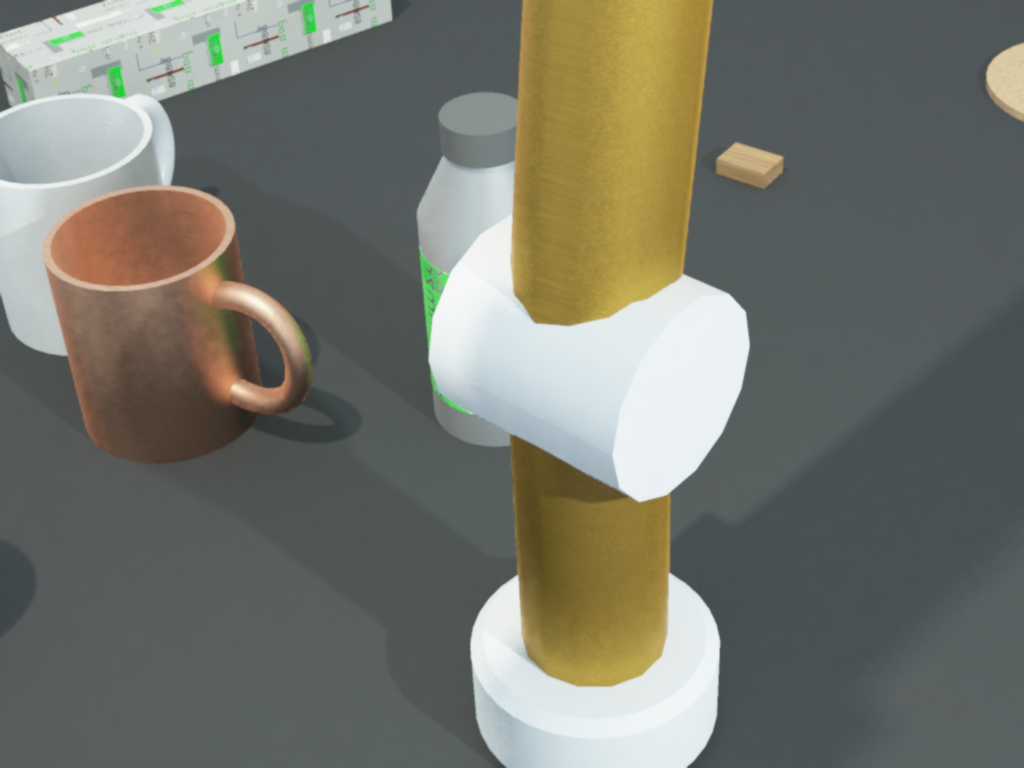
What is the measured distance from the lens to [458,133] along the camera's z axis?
0.58 meters

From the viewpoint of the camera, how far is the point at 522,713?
0.51 m

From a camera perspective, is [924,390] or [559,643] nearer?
[559,643]

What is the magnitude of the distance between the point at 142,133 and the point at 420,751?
11.90 inches

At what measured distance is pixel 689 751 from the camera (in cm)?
52.2

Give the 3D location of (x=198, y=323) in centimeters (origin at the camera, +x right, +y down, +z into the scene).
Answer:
(-11.3, -2.2, 62.4)

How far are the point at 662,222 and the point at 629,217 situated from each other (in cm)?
1.0

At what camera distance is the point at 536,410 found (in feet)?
1.45

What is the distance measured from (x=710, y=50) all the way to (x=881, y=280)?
0.721 ft

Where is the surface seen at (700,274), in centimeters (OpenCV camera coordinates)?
(8.1, -4.7, 73.8)

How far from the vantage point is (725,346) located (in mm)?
451

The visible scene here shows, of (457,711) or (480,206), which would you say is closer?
(457,711)

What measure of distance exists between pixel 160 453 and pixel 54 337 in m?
0.09

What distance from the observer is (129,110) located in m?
0.71

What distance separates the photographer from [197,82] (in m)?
0.89

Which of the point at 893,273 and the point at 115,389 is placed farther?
the point at 893,273

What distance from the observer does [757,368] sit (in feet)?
2.25
